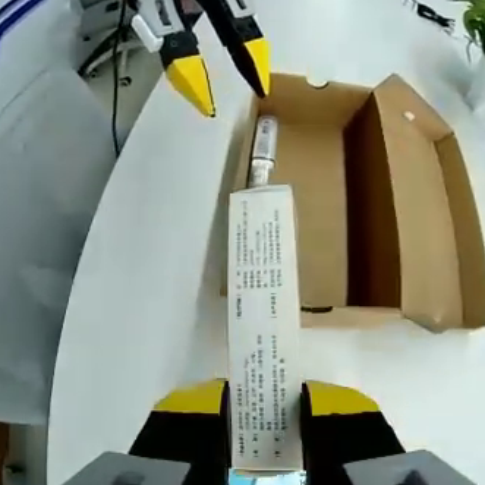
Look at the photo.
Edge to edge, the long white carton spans 27 mm.
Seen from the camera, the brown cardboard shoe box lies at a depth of 283 mm.
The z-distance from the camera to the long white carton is 112 mm.
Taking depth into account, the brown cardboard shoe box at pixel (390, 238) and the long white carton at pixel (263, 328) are 213 mm apart.
